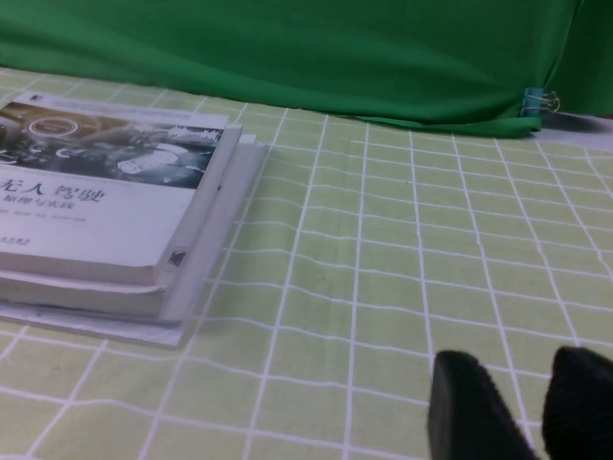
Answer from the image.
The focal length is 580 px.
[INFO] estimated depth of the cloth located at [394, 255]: 17 inches.
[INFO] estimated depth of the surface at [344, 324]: 14 inches.
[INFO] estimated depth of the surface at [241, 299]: 14 inches.
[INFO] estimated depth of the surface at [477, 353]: 13 inches.
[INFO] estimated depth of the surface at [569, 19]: 23 inches.
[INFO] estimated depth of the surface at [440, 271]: 16 inches.
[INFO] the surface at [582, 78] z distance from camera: 25 inches.
